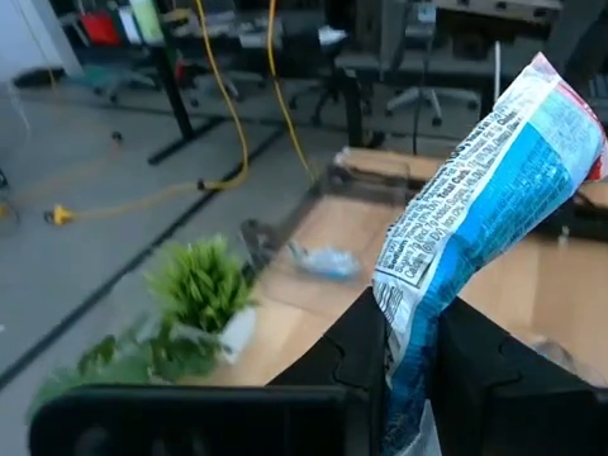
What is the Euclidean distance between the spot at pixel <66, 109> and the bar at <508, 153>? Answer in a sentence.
The 3D distance between the spot at pixel <66, 109> and the bar at <508, 153> comes to 4787 mm.
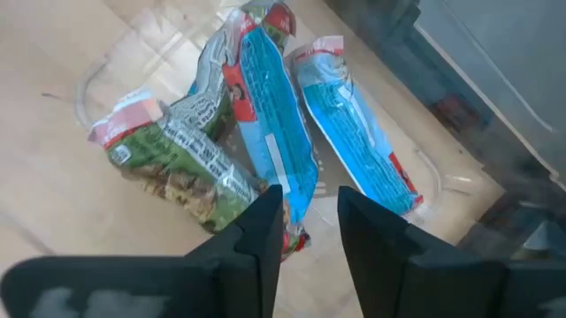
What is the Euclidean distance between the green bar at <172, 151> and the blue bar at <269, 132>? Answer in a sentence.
The 3D distance between the green bar at <172, 151> and the blue bar at <269, 132> comes to 49 mm.
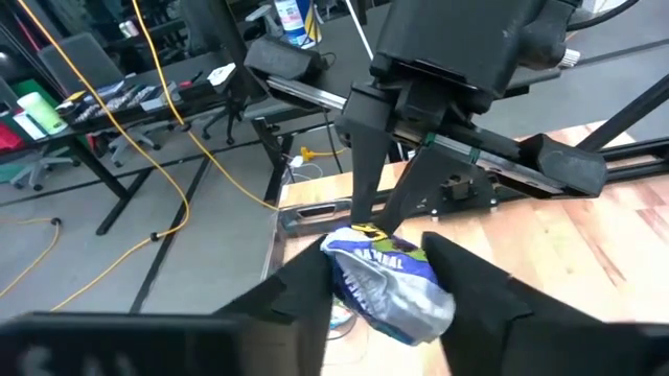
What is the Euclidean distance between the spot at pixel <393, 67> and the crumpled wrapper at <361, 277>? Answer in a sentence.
The 3D distance between the spot at pixel <393, 67> and the crumpled wrapper at <361, 277> comes to 110 mm.
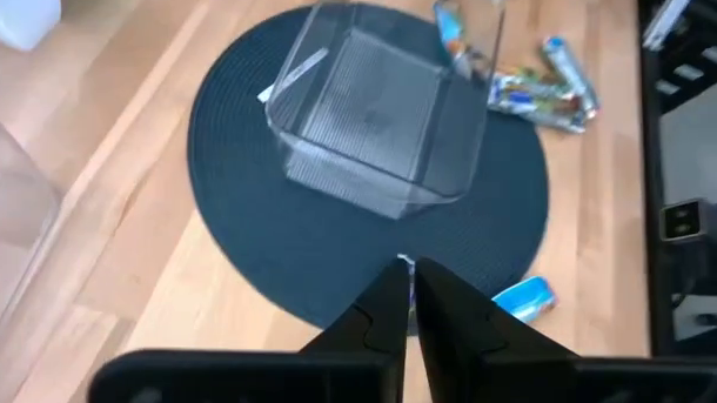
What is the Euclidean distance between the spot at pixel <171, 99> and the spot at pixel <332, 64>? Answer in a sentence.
The 3D distance between the spot at pixel <171, 99> and the spot at pixel <332, 64> comes to 167 mm.
